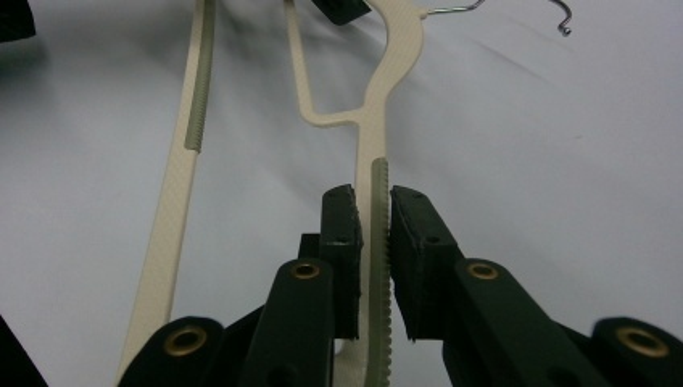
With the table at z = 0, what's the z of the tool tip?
0.068 m

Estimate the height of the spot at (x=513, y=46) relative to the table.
0.000 m

